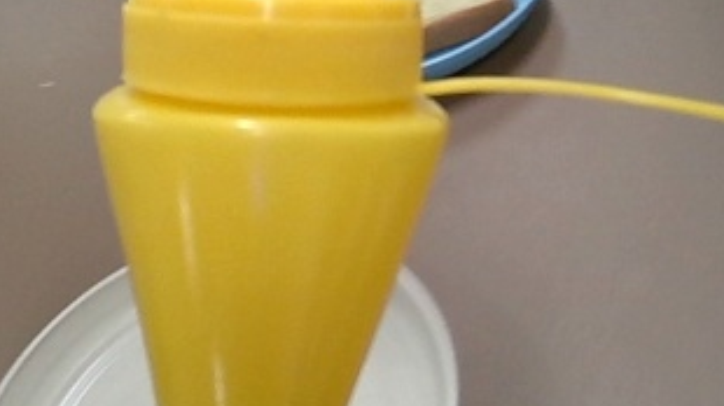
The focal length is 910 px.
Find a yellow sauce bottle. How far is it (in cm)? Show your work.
Pixel: (272, 138)
Opposite edges: (106, 177), (397, 264)
Size in pixels = √((397 − 106)² + (264 − 177)²) = 304 px
Actual size ≈ 3.6 cm
Distance from the camera = focal length × actual size ÷ size in pixels = 910 × 3.6 ÷ 304 = 10.8 cm
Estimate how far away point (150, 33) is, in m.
0.104
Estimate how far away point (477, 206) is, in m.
0.426
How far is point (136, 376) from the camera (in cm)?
39.3
